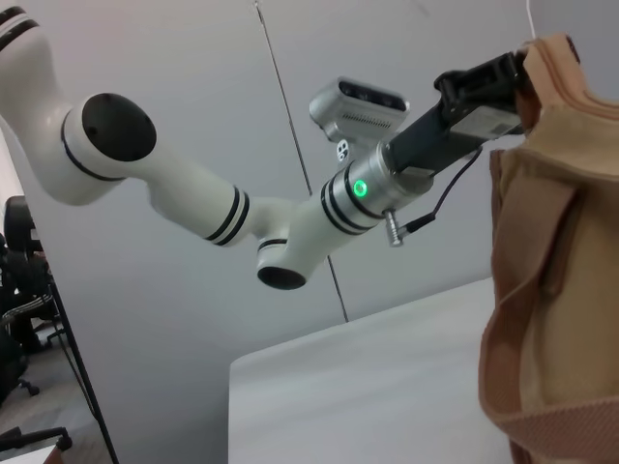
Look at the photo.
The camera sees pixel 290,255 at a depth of 57 cm.
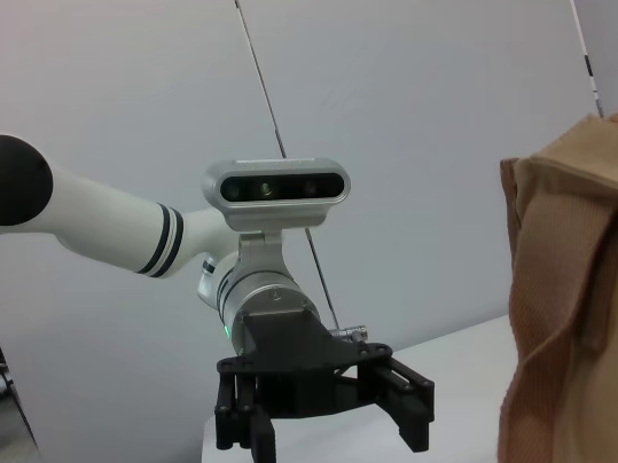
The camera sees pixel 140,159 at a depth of 84 cm.
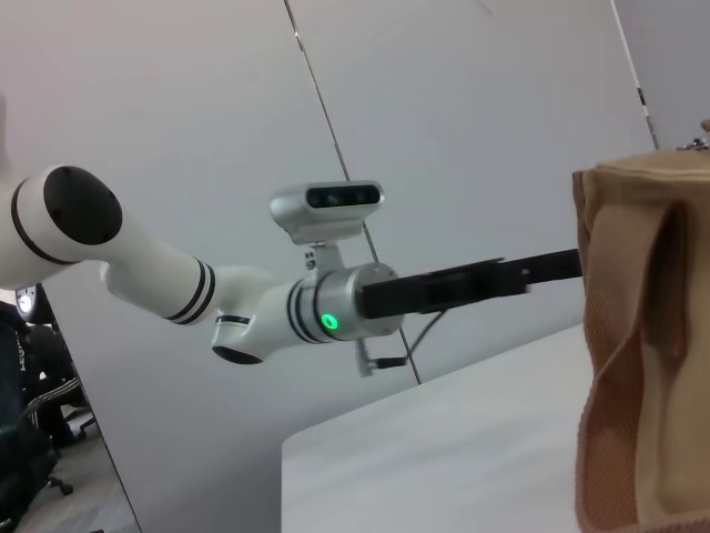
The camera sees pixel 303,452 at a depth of 80 cm.
